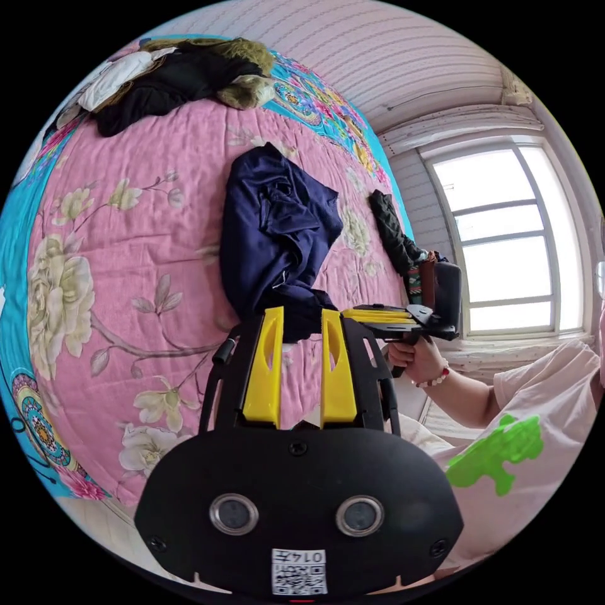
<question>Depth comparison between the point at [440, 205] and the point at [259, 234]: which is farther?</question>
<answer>point at [440, 205]</answer>
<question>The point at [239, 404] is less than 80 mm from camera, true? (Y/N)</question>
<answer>Y.</answer>
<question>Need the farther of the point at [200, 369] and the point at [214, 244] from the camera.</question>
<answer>point at [214, 244]</answer>
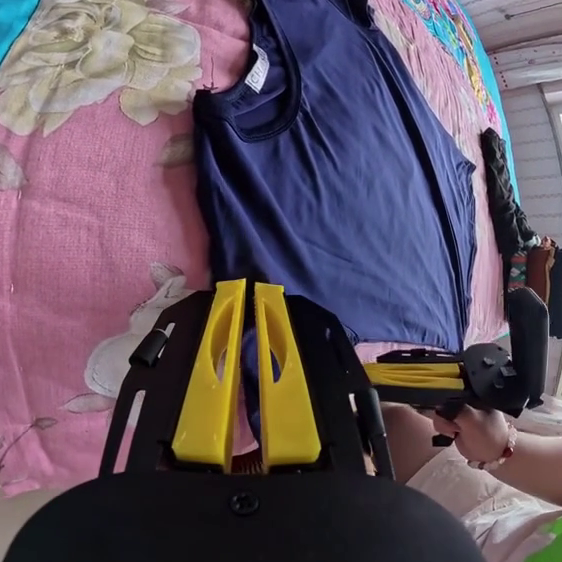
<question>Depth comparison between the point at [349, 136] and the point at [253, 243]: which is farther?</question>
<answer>point at [349, 136]</answer>
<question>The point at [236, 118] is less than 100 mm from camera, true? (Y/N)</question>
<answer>N.</answer>
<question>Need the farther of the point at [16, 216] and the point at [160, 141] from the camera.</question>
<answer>point at [160, 141]</answer>
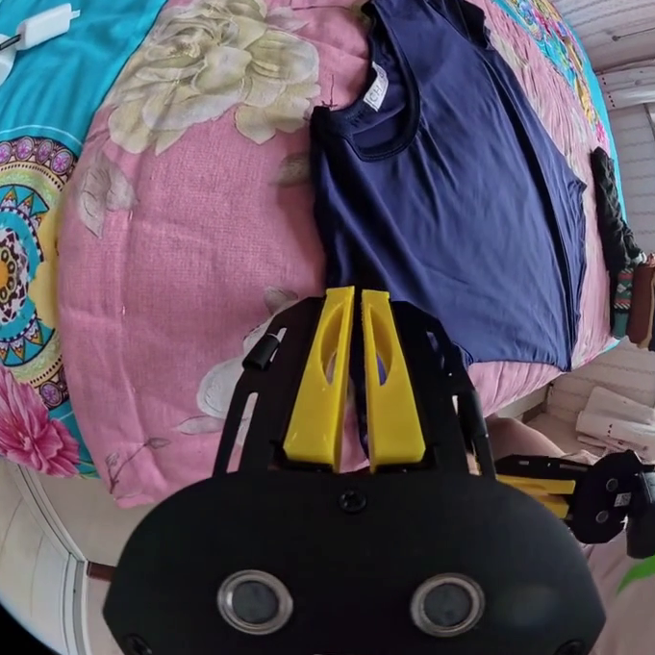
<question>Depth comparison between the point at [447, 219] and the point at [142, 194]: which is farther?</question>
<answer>point at [447, 219]</answer>
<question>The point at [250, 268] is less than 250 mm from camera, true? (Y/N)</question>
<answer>Y.</answer>
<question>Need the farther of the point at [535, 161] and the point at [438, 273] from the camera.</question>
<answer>point at [535, 161]</answer>
